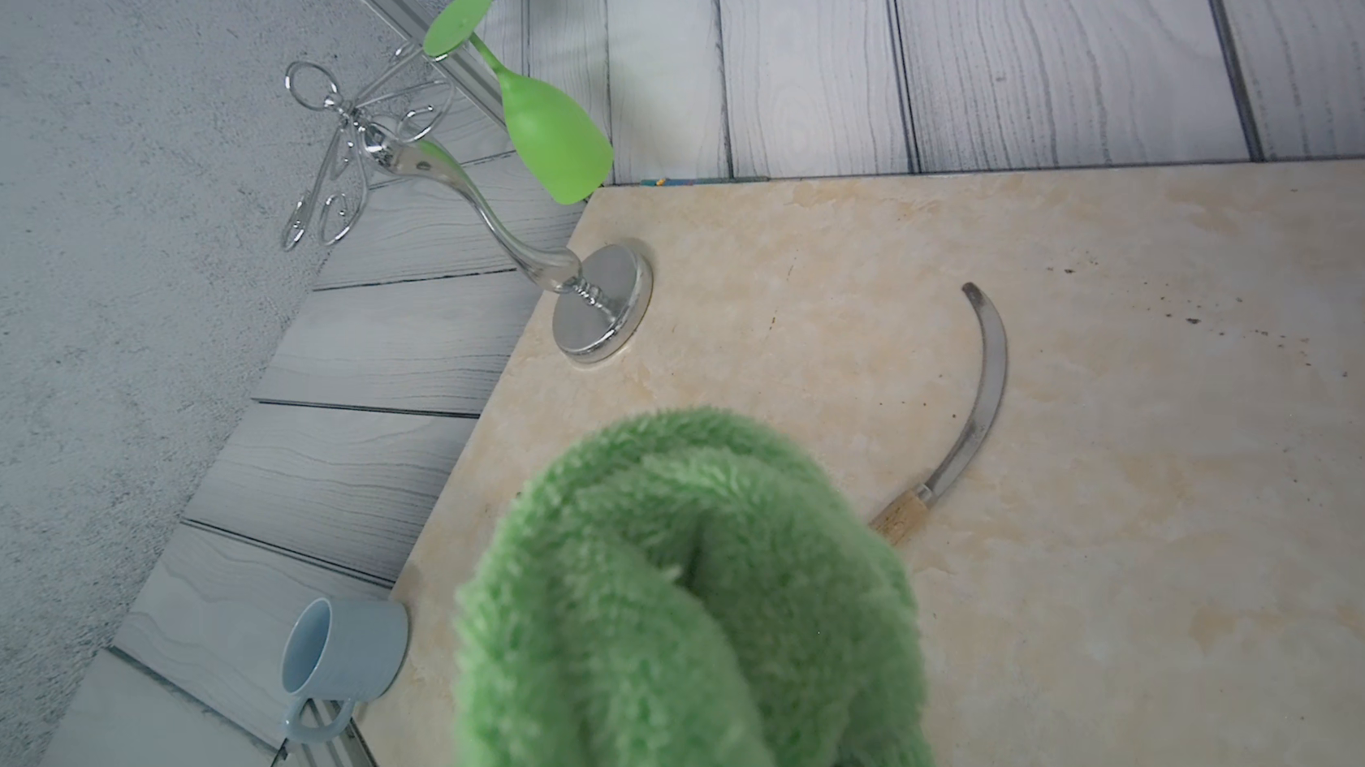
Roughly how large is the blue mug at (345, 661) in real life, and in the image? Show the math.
Actual size ≈ 14.1 cm
Edge pixels: (345, 598), (345, 730)
Apparent size = 730 - 598 = 132 px
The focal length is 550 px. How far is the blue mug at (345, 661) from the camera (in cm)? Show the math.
Distance from the camera = focal length · actual size / apparent size = 550 · 14.1 / 132 = 58.8 cm
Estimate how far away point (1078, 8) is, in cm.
33.5
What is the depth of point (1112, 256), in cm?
37.5
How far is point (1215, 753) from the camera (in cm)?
26.3
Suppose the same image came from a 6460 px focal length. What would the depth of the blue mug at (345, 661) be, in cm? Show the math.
Distance from the camera = focal length · actual size / apparent size = 6460 · 14.1 / 132 = 690.0 cm
